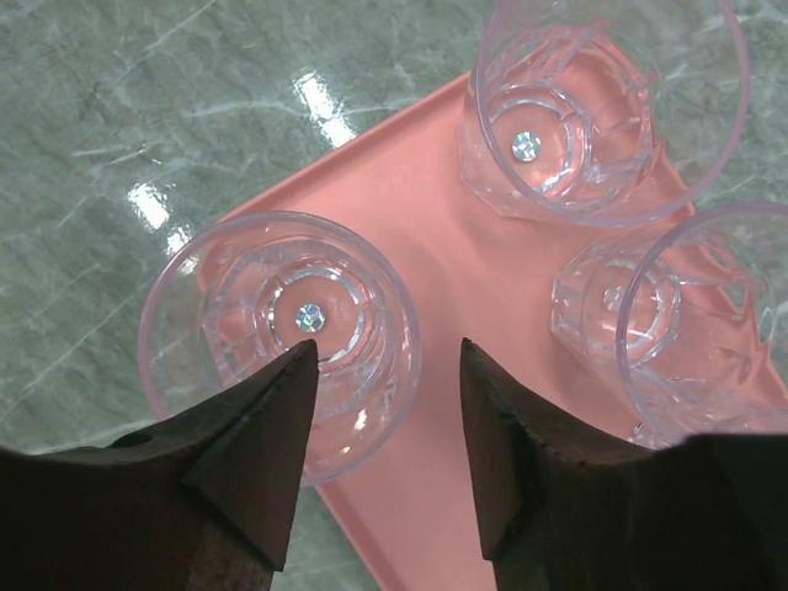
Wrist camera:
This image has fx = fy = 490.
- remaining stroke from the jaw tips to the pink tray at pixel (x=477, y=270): 3 in
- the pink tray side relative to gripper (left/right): right
